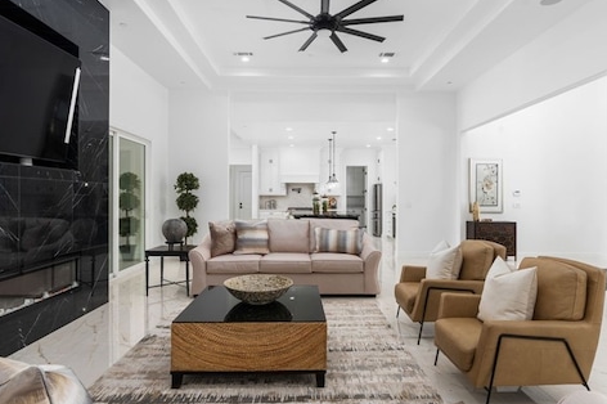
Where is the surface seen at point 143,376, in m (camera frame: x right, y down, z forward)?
(-1.05, 1.15, 2.54)

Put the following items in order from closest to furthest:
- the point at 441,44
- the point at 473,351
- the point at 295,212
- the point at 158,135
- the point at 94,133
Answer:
1. the point at 473,351
2. the point at 94,133
3. the point at 441,44
4. the point at 158,135
5. the point at 295,212

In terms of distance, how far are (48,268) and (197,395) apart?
2092mm

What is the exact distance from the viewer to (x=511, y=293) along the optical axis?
7.16ft

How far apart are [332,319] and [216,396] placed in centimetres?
159

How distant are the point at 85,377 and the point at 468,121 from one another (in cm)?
676

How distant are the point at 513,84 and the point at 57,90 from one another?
555 cm

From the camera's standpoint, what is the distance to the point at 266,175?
1239 centimetres

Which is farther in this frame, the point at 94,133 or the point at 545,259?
the point at 94,133

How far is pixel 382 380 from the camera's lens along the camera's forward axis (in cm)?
247

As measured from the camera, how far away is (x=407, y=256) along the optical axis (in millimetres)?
7445

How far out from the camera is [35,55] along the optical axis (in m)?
3.02

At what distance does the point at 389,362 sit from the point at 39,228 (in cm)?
310

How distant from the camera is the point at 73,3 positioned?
145 inches

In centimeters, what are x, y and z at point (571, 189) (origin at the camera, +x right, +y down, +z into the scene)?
(515, -23, 732)

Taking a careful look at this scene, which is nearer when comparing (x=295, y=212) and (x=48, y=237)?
(x=48, y=237)

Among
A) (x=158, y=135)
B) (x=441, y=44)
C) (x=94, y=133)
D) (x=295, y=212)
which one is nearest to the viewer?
(x=94, y=133)

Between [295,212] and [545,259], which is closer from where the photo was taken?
[545,259]

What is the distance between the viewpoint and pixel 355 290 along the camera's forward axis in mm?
4442

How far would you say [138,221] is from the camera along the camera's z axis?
6510mm

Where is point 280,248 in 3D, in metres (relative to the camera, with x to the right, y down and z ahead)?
(-0.28, 0.60, 4.89)

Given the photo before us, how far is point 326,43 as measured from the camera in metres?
5.79

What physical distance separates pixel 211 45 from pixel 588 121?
6723 millimetres
